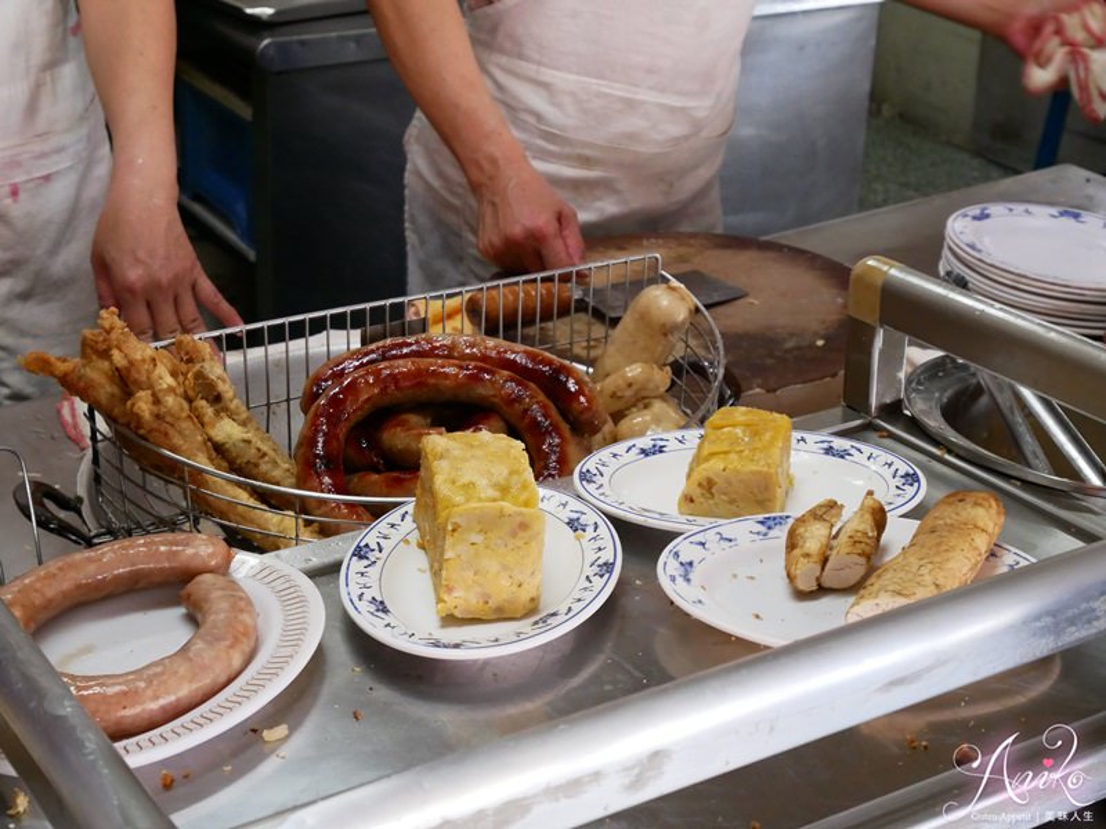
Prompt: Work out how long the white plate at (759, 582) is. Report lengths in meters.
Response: I'd say 0.212 m.

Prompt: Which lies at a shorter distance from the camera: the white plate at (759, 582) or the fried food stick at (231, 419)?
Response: It looks like the white plate is nearer.

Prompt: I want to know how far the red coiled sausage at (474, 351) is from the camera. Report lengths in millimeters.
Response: Looks like 1429 mm.

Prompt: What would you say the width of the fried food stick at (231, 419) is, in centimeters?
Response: Best guess: 3.3 cm.

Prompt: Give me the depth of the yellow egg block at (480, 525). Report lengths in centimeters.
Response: Estimated at 113.5 cm.

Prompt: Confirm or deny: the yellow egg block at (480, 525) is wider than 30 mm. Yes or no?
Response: yes

